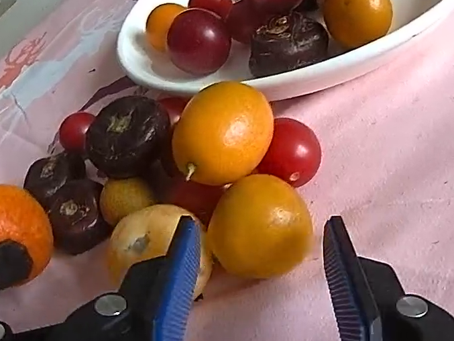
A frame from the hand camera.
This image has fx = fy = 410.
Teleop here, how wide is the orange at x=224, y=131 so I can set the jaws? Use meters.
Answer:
0.033 m
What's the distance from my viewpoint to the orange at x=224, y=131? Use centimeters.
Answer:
14.0 cm
